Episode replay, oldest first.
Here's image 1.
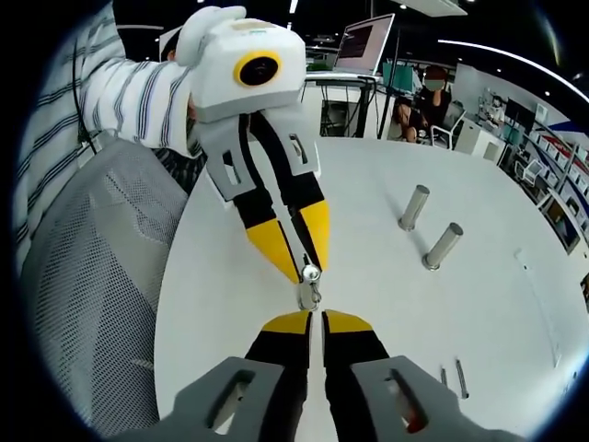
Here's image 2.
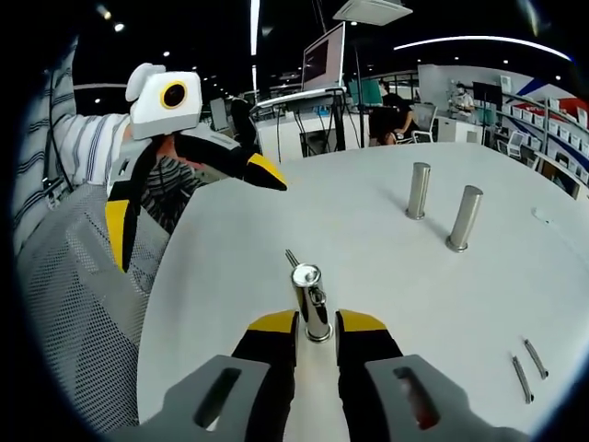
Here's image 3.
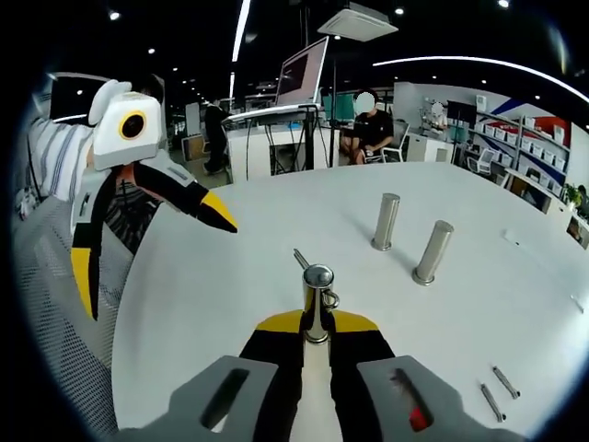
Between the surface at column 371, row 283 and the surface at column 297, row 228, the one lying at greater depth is the surface at column 297, row 228.
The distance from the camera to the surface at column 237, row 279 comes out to 0.18 m.
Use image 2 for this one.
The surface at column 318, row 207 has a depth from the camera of 0.25 m.
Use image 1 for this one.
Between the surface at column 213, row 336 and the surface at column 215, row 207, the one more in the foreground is the surface at column 213, row 336.
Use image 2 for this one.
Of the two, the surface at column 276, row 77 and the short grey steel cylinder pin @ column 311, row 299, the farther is the surface at column 276, row 77.
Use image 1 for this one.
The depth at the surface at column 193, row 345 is 0.13 m.
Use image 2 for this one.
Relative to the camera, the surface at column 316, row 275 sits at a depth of 0.08 m.
